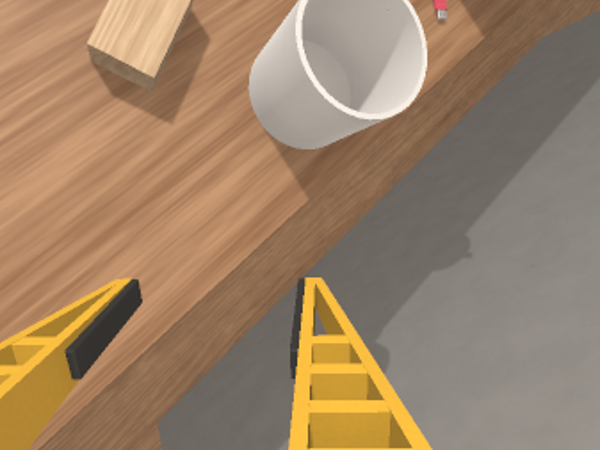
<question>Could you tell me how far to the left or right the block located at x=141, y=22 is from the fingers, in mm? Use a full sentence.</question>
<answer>In the left-right direction, the block located at x=141, y=22 is displaced from the claw by 72 millimeters to the left.</answer>
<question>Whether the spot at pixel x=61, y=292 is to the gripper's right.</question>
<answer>No.</answer>
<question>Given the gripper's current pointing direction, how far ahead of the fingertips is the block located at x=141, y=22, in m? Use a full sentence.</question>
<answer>The approach depth from the fingertips to the block located at x=141, y=22 is about 0.155 meters.</answer>
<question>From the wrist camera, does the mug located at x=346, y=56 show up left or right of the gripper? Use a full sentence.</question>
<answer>Aligning the TCP with the mug located at x=346, y=56 requires a shift to the right.</answer>
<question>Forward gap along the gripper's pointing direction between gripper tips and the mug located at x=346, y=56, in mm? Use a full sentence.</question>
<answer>Along the tool axis, the mug located at x=346, y=56 sits beyond the tool tip by 218 millimeters.</answer>
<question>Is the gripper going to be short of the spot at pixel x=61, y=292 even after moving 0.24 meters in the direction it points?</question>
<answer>No.</answer>
